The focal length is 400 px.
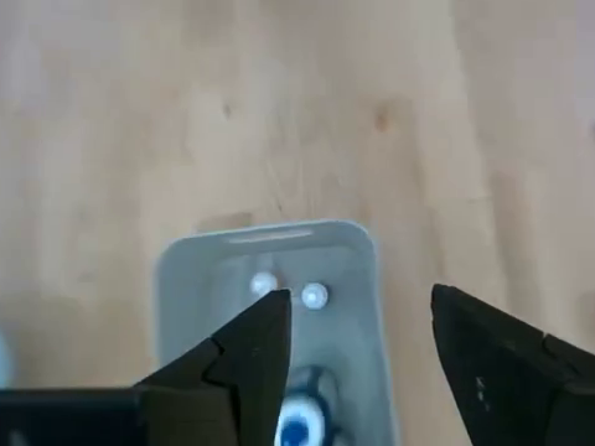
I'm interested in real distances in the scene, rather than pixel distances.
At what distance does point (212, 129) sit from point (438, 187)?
0.626 ft

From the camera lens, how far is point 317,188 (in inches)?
12.63

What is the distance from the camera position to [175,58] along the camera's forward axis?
358mm

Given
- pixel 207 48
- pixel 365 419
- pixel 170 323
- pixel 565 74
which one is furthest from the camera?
pixel 207 48

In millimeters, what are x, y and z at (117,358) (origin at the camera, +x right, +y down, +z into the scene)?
(-142, 107, 323)

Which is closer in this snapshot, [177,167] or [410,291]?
[410,291]

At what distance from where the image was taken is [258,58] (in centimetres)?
34.7

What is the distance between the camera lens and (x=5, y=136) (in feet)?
1.21

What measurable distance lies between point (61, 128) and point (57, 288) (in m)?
0.14

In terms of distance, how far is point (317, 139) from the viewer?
32.8 cm

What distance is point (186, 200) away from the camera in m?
0.34

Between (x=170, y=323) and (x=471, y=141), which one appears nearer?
(x=170, y=323)

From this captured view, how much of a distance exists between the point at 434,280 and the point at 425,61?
7.05 inches

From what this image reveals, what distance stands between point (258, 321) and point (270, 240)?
0.21 m

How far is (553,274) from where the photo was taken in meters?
0.28

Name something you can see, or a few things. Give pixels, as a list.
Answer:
- small grey tray (348, 248)

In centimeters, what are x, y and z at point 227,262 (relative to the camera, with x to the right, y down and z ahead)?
(-5.4, 3.1, 31.8)

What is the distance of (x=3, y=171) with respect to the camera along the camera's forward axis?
0.36 meters
